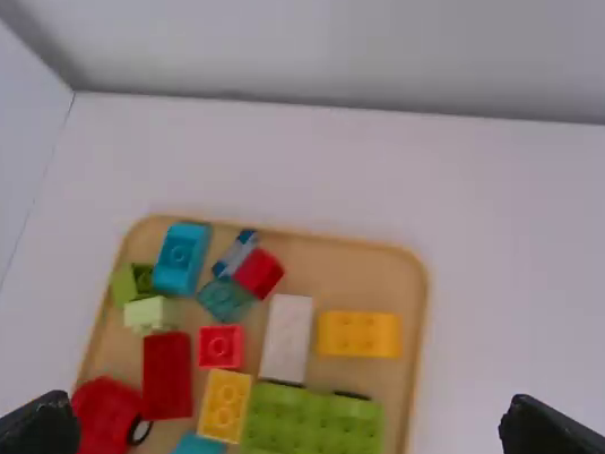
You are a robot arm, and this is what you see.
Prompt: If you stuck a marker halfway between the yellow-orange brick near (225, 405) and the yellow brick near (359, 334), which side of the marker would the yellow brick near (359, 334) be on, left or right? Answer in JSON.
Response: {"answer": "right"}

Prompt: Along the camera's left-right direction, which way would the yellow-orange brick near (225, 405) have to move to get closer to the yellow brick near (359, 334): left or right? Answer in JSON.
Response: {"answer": "right"}

